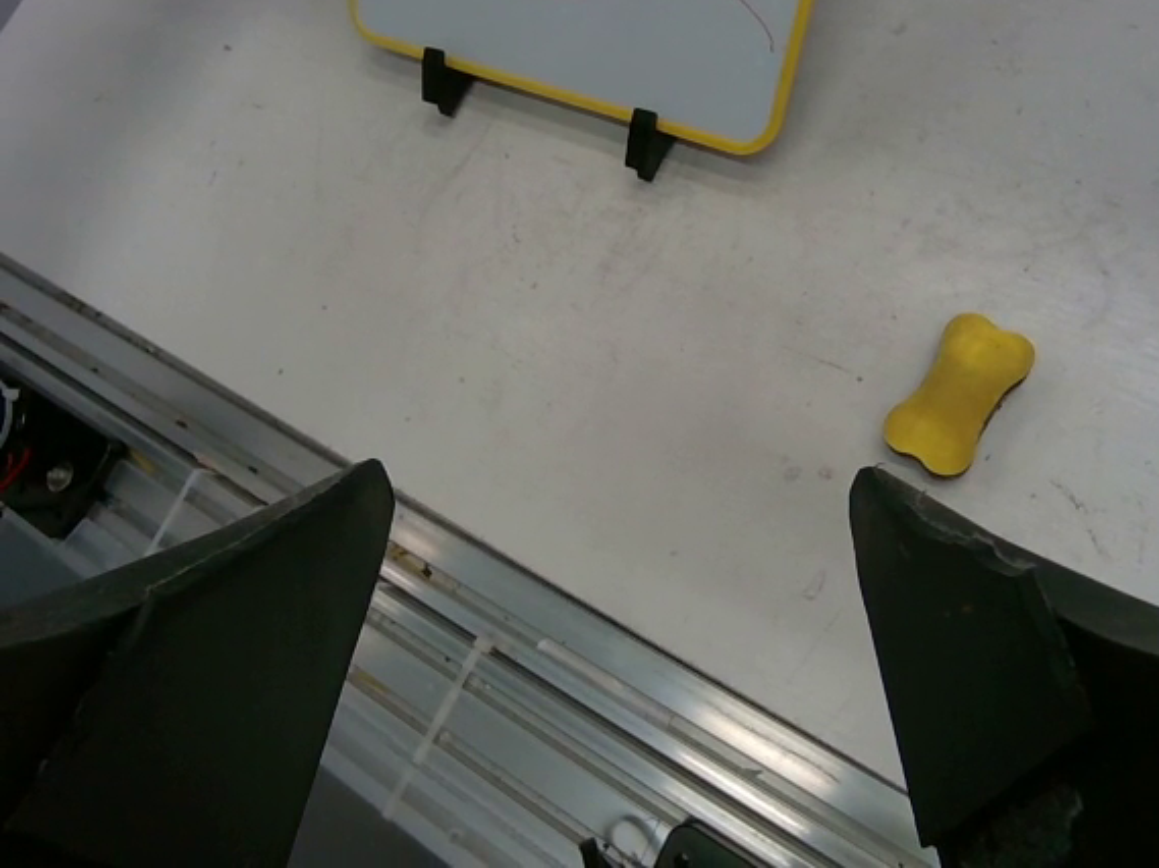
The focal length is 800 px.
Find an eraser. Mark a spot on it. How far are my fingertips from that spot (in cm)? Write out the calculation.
Where the fingertips would meet: pixel (618, 480), depth ≈ 14.9 cm
Eraser: pixel (958, 394), depth ≈ 35.0 cm
Forward = object depth - fingertip depth = 35.0 - 14.9 = 20.1 cm
Right of the fingertips ≈ 14.1 cm
Down from the fingertips ≈ -1.5 cm
Distance = √(forward² + right² + down²) = √(20.1² + 14.1² + (-1.5)²) = 24.6 cm
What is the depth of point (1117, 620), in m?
0.08
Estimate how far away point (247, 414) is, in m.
0.48
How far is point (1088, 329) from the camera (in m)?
0.36
